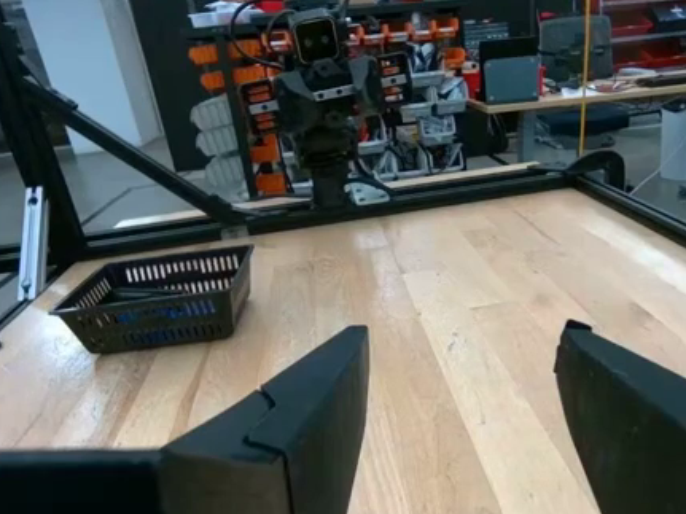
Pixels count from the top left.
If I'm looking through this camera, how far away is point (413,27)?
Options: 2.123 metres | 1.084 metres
2.123 metres
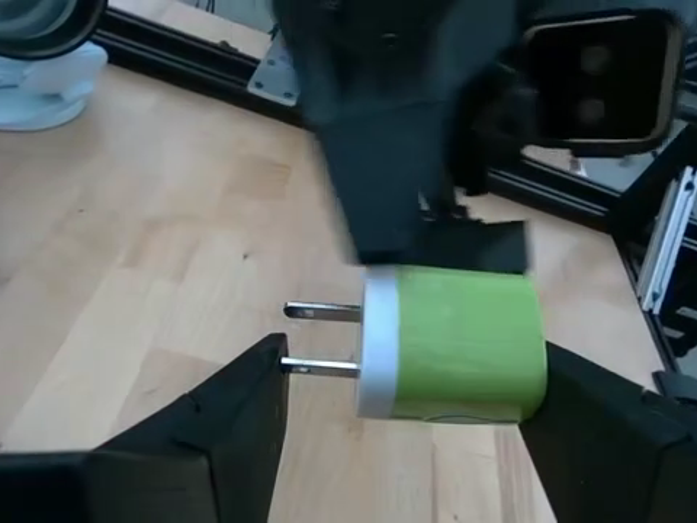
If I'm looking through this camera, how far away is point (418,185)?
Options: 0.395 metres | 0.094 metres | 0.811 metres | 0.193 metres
0.094 metres
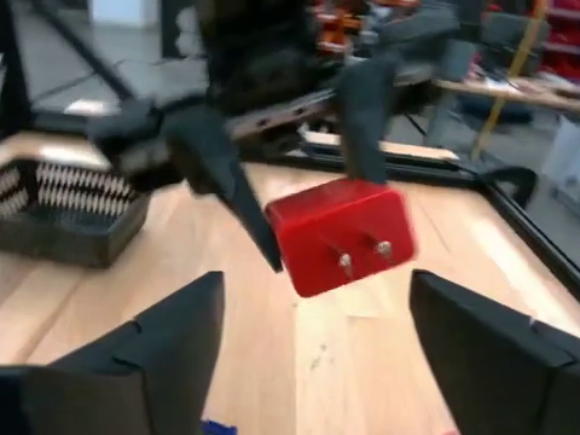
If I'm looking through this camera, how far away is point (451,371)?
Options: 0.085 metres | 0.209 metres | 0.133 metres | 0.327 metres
0.085 metres
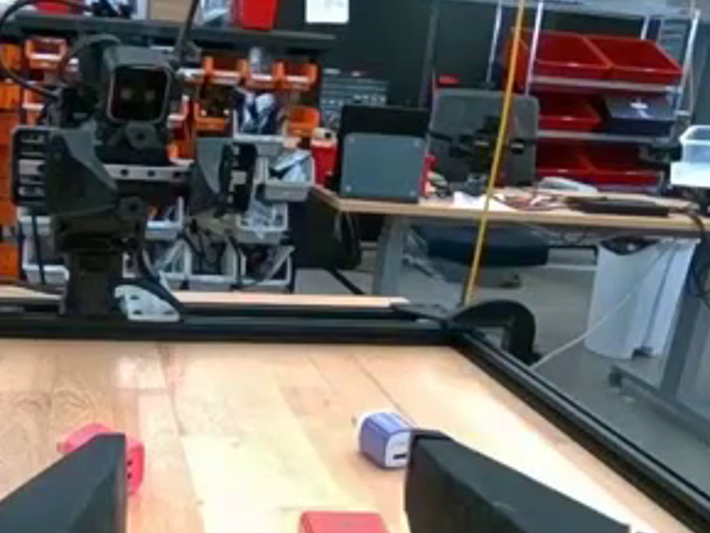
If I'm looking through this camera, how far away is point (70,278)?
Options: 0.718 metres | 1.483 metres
0.718 metres
